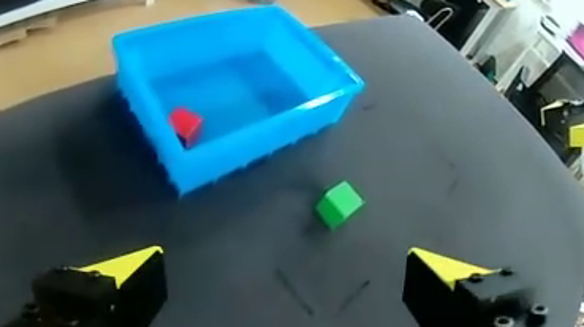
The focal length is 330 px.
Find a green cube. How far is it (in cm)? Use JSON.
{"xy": [341, 204], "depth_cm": 30.3}
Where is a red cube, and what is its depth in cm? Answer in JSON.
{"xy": [185, 127], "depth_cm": 30.0}
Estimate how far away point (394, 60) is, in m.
0.574
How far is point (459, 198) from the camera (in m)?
0.398
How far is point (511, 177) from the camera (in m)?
0.468
